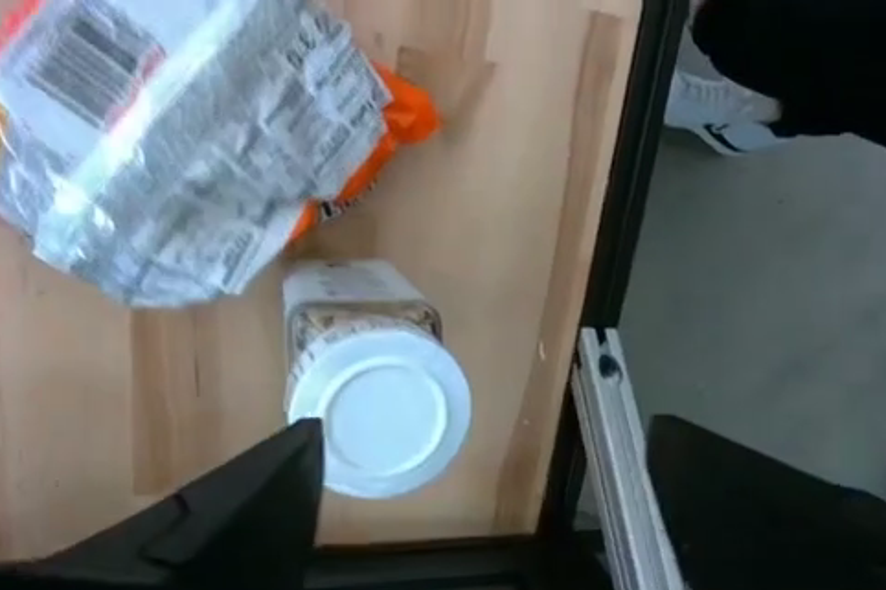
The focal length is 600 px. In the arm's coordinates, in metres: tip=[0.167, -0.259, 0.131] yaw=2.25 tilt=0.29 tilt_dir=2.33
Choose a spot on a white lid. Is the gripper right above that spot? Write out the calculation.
White lid: pixel (375, 421)
Where the gripper would land: (435, 373)
Error right in the picture: about -0.015 m
Error up in the picture: about -0.010 m
Picture right, in the arm's axes = (cos(yaw), sin(yaw)) = (cos(2.25), sin(2.25)) = (-0.628, 0.778)
Picture up, in the arm's axes = (-sin(yaw), cos(yaw)) = (-0.778, -0.628)
Move = error right * picture right + error up * picture up = -0.015 * (-0.628, 0.778) + (-0.010) * (-0.778, -0.628) = (0.017, -0.005) m
Goal = tip + move = (0.167, -0.259) + (0.017, -0.005) = (0.184, -0.264) m
Distance to move = sqrt(0.017^2 + (-0.005)^2) = 0.018 m
Lined up (within 0.02 m)? 0.018 < 0.02, so yes
